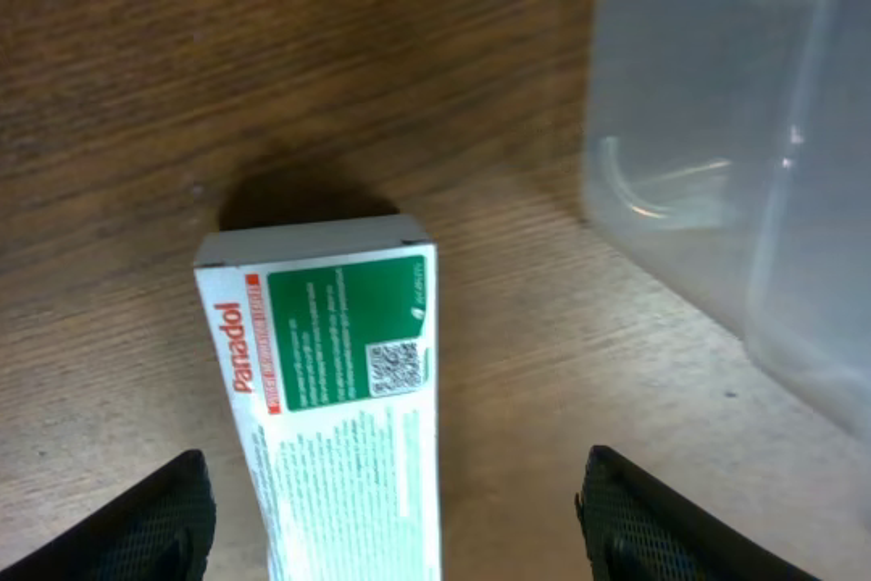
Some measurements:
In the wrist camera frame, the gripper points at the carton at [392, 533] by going down.
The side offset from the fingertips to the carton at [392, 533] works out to 0.2cm to the left.
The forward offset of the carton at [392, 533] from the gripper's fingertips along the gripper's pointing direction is 2.7cm.
